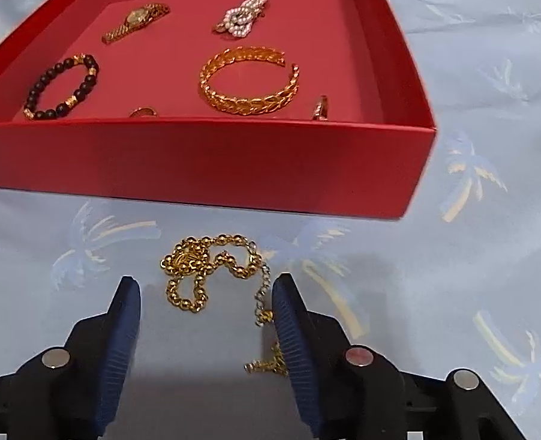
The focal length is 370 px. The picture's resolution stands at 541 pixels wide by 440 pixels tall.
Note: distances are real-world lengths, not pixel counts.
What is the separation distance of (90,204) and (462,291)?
166mm

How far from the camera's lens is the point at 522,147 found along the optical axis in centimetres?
17.1

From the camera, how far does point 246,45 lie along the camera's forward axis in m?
0.228

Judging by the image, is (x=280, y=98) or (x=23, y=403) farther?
(x=280, y=98)

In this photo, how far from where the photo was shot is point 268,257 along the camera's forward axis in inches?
5.64

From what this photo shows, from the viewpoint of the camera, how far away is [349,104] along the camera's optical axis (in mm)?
190

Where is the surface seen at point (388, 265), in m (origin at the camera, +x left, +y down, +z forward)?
(-0.046, 0.018, 0.139)

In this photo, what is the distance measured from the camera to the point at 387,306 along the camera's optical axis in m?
0.130

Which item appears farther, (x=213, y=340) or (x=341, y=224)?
(x=341, y=224)

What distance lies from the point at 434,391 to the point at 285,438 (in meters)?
0.053

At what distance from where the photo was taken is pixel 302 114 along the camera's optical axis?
0.615 feet

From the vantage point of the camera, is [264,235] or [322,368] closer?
[322,368]

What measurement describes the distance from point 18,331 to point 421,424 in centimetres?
14.6

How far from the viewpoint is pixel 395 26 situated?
0.492 ft

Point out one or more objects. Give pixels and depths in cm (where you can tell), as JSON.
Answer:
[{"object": "pearl clip", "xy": [244, 11], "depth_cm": 23.5}, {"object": "gold bead chain", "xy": [210, 268]}, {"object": "gold cuff", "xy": [251, 82], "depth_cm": 20.4}, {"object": "gold watch", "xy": [137, 21], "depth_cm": 24.8}, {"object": "red box", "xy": [180, 170], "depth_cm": 13.8}, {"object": "dark bead bracelet", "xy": [60, 89]}]

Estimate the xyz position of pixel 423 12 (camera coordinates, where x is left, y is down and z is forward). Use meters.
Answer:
(-0.130, -0.160, 0.247)

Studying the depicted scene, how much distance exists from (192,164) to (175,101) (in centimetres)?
8.3

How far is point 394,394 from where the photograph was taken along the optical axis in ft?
0.230
